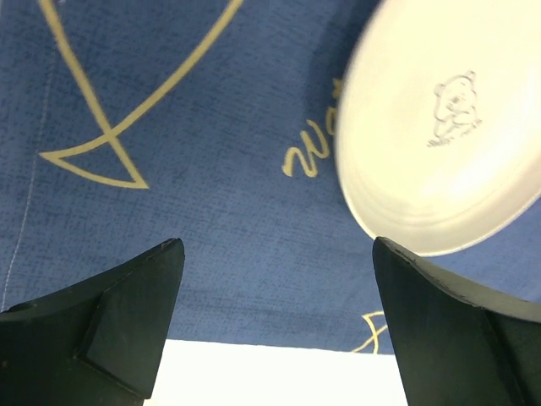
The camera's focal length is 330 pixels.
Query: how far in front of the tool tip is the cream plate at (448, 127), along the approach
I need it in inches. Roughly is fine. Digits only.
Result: 4
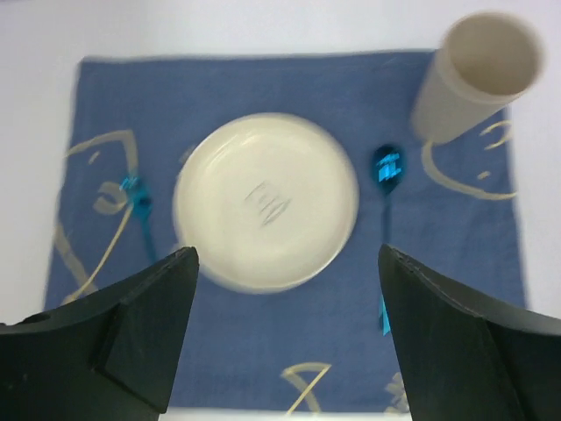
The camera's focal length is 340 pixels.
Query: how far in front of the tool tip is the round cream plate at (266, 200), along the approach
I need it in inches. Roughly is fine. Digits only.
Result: 7
